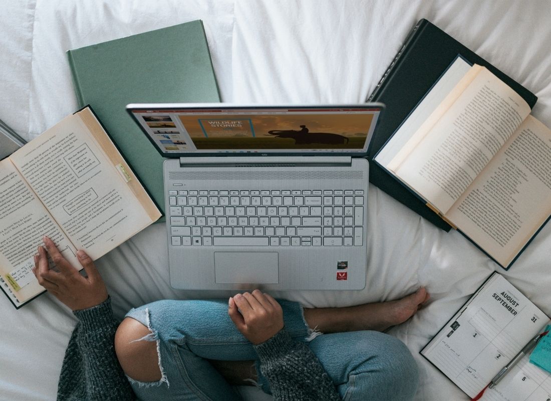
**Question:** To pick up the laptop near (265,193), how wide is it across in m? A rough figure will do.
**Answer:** 0.33

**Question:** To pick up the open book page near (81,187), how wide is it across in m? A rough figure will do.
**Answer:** 0.16

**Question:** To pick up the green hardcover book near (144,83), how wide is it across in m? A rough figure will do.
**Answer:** 0.28

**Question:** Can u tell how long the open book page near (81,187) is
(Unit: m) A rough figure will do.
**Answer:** 0.24

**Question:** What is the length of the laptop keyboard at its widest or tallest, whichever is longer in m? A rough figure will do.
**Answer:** 0.34

